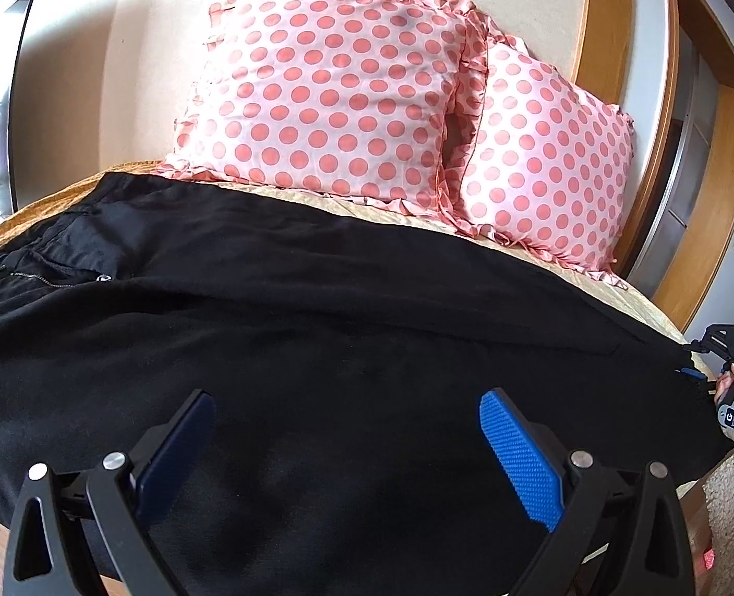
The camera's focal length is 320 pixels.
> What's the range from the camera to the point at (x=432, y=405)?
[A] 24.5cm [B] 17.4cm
B
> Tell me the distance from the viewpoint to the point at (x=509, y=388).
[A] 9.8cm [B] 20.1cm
B
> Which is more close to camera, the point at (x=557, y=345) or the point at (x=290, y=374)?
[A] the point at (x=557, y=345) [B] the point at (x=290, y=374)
B
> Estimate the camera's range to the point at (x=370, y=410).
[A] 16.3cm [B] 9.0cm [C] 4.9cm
A
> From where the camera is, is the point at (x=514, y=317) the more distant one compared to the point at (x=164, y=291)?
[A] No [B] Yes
B
